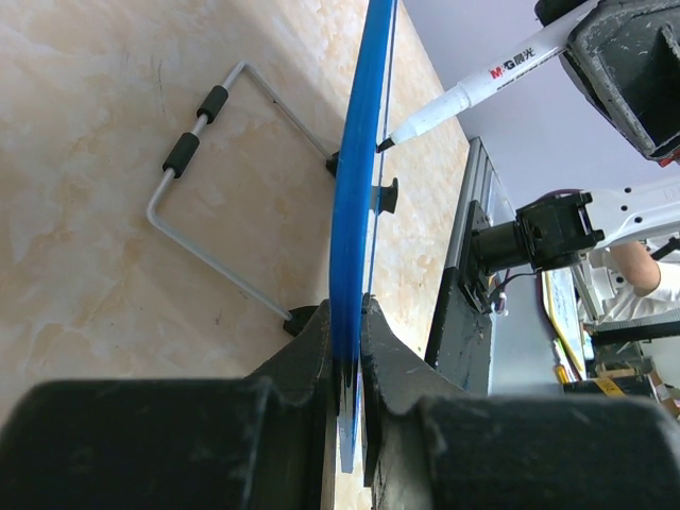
Q1. Where is the white marker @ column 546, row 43 left-right relative to the gripper fingers, and how far? Roughly is fine. Say it as you would aloud.
A1. sixty-eight millimetres right

Q2. Tell me the along-axis distance from the gripper's tips to the white marker. Roughly is fine. Say it as you would aloud.
A2. sixty-six millimetres

